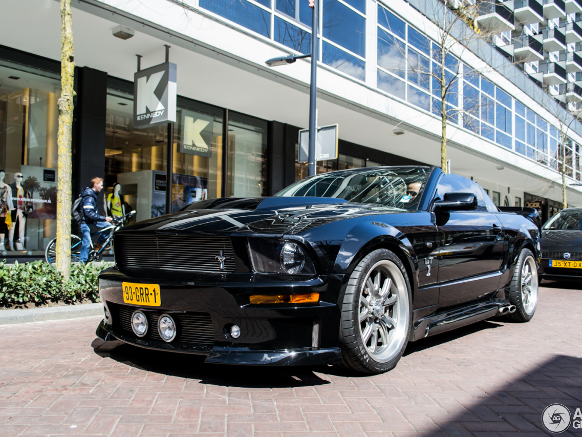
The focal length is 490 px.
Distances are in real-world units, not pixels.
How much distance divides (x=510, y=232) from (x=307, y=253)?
9.57 feet

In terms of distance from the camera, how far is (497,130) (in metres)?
22.0

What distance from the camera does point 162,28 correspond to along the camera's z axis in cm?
832

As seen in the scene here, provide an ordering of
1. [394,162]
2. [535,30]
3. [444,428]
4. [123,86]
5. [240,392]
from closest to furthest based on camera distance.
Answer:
[444,428], [240,392], [123,86], [394,162], [535,30]

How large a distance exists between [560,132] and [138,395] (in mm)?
29393

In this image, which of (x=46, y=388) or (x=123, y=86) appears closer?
(x=46, y=388)

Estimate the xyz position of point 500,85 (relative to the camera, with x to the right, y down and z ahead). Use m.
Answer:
(9.75, -6.18, 22.70)

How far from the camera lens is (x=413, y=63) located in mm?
15456

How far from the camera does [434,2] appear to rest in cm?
1612

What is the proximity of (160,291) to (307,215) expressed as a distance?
0.96 metres

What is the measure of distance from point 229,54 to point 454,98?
11341 mm

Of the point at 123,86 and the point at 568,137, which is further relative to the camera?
the point at 568,137

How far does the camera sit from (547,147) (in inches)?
1137

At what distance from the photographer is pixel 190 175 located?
41.3ft

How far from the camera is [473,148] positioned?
1889 centimetres

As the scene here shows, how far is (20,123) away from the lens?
9580 millimetres

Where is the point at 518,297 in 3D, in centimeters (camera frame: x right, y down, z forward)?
(225, 79, 482)

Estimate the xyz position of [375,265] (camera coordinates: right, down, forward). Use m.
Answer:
(0.52, 0.29, 2.97)

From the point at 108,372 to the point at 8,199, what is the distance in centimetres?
768

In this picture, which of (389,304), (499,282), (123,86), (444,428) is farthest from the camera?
(123,86)

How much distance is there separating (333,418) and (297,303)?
0.59 metres

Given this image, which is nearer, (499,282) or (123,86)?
(499,282)

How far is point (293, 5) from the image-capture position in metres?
11.7
